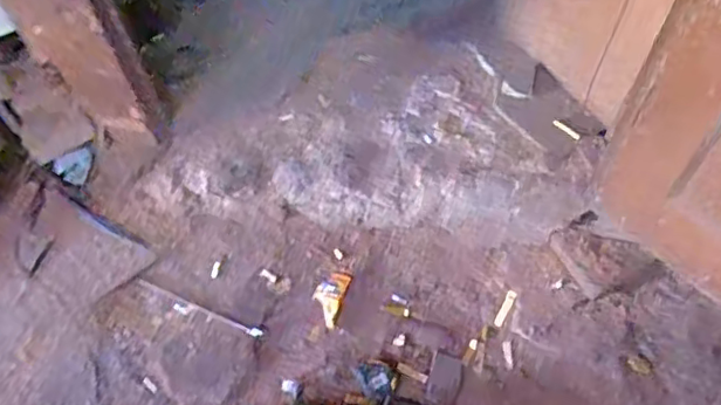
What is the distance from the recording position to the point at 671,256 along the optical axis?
3.821 ft

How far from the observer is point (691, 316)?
1238 mm

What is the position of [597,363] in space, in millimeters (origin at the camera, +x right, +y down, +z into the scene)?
(444, 301, 1285)

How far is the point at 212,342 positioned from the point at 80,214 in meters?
0.347

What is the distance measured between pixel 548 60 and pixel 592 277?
0.422 m

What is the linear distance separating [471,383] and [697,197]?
1.729 feet

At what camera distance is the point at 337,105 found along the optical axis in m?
1.341

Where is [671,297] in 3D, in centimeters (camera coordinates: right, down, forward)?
(58.2, 17.9, 128.5)

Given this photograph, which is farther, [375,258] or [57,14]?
[375,258]

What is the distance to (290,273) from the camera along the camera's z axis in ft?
4.356

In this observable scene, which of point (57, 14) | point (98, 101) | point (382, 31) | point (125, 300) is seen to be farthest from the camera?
point (382, 31)

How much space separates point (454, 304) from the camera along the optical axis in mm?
1327

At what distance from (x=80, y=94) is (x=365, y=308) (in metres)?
0.640

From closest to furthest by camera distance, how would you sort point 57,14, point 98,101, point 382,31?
point 57,14
point 98,101
point 382,31

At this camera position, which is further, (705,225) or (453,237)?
(453,237)

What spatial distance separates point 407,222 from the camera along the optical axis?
4.332 feet

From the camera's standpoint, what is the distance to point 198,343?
1.267 metres

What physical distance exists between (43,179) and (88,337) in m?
0.303

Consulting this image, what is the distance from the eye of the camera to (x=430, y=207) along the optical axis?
130.2cm

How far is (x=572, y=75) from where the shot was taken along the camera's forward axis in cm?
131.0

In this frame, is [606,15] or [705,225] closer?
[705,225]

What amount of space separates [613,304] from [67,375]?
101.5cm

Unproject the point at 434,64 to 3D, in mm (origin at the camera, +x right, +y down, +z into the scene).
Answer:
(148, -275, 1370)
